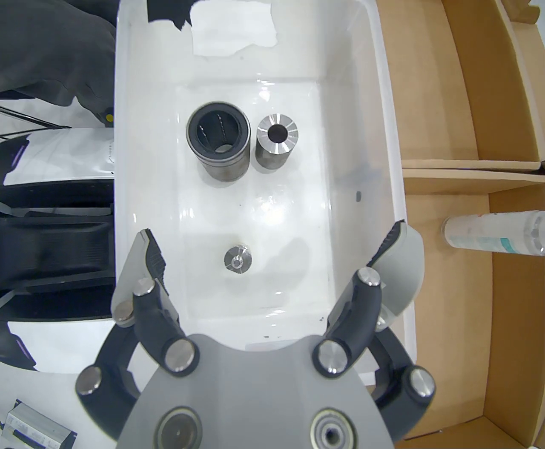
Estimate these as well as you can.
the black bore near 218,145 camera depth = 210 mm
nearest to cam (the tray near 386,127|the slotted silver collet near 277,143) = the tray
the spot at pixel 430,132 camera range = 246 mm
viewer distance to the spot at pixel 96,242 = 505 mm
the spot at pixel 380,203 range from camera = 157 mm
depth of the spot at pixel 259,293 = 226 mm
extra camera distance the spot at pixel 47,227 compared to the spot at pixel 446,113 = 211 mm
the spot at pixel 448,253 distance to camera = 239 mm
